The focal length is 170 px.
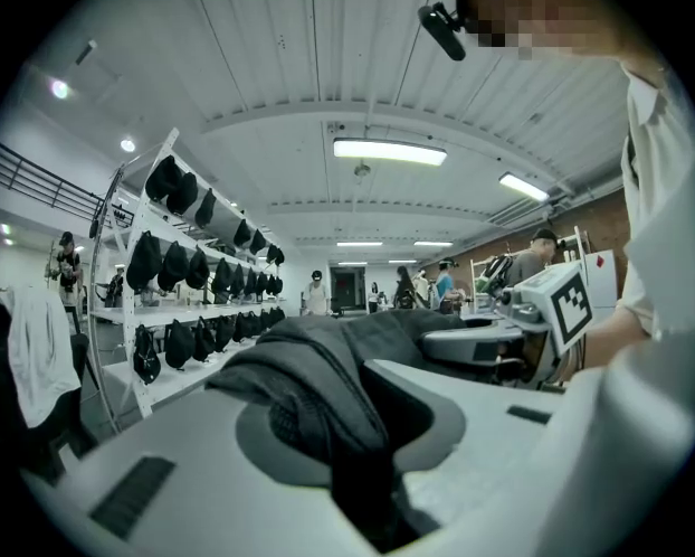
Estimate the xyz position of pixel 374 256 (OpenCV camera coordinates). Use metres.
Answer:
(0.816, -0.652, 4.952)

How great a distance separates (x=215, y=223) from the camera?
1.372 meters

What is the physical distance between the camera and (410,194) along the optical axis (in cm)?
278.7

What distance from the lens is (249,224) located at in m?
1.510

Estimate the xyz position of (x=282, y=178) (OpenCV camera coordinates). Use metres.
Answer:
(-1.013, -1.547, 2.288)

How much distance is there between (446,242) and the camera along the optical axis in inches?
164.44

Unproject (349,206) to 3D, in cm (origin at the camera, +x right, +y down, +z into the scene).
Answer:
(3.0, -138.7, 308.2)

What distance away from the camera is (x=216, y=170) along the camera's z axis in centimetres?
181.3

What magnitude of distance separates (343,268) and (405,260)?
2.023 meters

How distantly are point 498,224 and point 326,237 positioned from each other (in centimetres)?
444.2

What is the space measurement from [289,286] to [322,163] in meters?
3.819

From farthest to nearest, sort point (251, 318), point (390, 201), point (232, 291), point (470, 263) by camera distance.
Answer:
point (470, 263)
point (390, 201)
point (251, 318)
point (232, 291)

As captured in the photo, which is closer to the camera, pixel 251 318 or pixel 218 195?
pixel 218 195

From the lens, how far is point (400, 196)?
9.430 ft

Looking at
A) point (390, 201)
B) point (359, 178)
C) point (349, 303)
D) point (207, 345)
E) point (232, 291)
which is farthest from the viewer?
point (349, 303)

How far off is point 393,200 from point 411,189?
46.4 centimetres

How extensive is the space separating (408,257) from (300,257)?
331.6 cm

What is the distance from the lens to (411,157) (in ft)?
4.858

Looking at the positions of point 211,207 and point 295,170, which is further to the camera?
point 295,170

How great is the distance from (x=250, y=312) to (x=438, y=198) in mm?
3574

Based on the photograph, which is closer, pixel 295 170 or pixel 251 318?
pixel 251 318

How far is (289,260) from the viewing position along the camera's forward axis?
514.6 centimetres

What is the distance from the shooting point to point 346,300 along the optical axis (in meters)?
5.590
